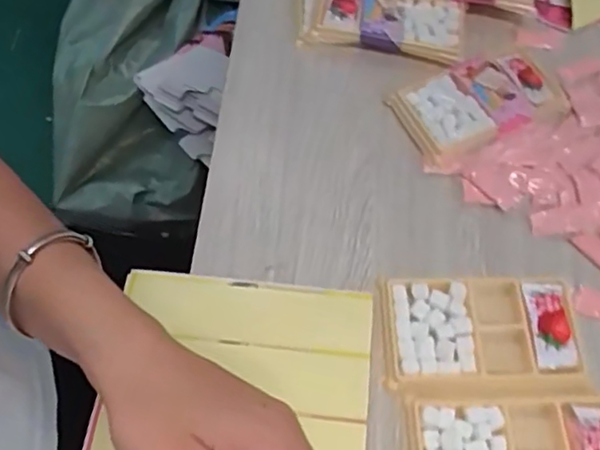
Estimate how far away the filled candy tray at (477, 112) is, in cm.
49.9
